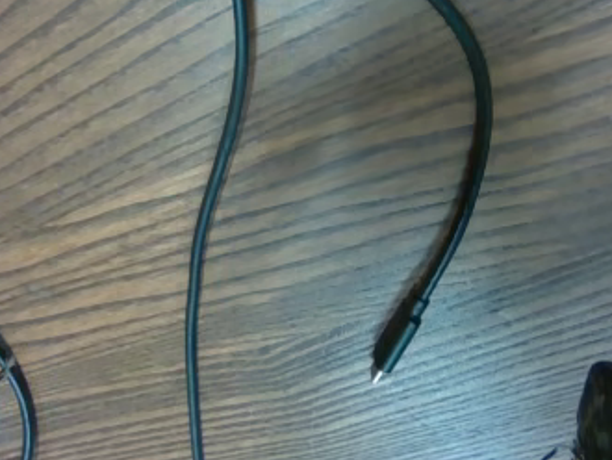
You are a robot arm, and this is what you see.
Operator: In this image, how far are the gripper's fingertips from the small plug at x=403, y=323?
Robot: 4.6 in.
